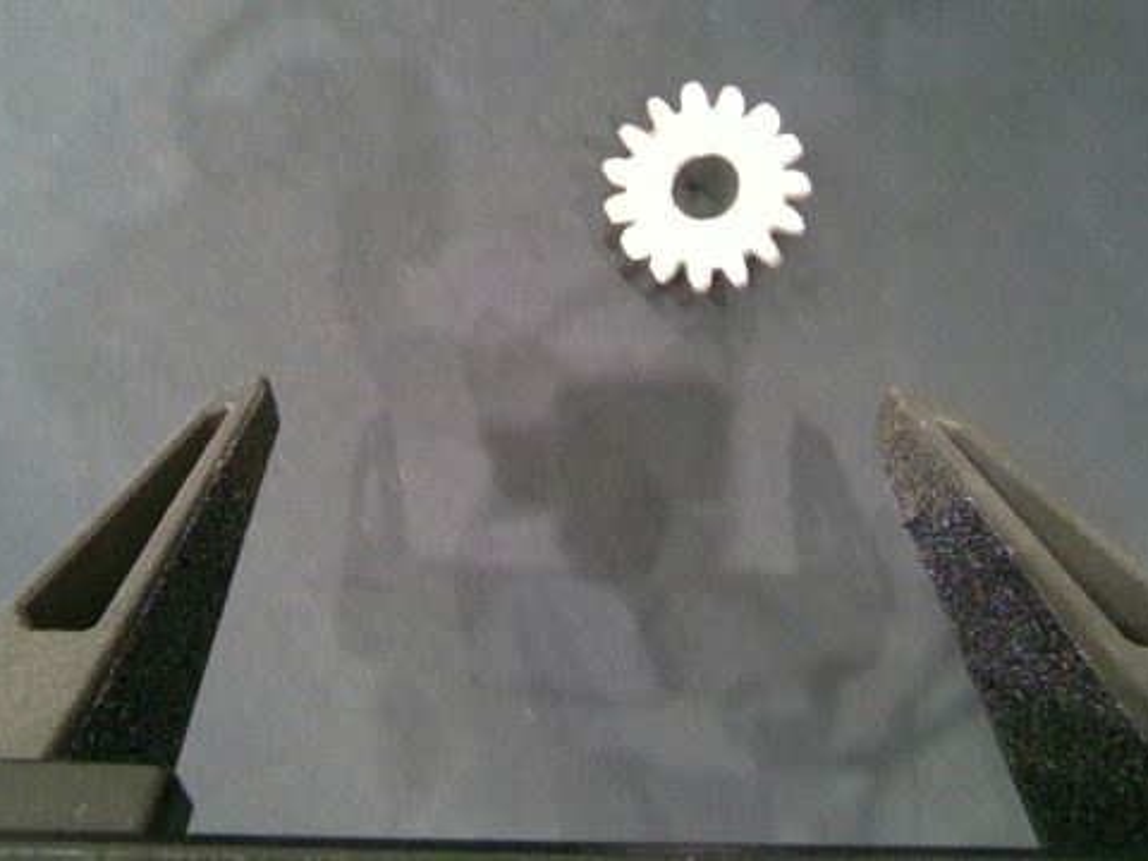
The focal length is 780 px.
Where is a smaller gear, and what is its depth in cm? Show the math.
Pixel: (706, 180)
Edge pixels: (636, 260), (778, 118)
Apparent size = √((778 − 636)² + (260 − 118)²) = 201 px
Real size ≈ 4.2 cm
Depth = focal length × real size ÷ apparent size = 780 × 4.2 ÷ 201 = 16.3 cm
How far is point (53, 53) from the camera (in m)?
0.194
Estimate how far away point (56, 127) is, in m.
0.194
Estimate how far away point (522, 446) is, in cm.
19.1
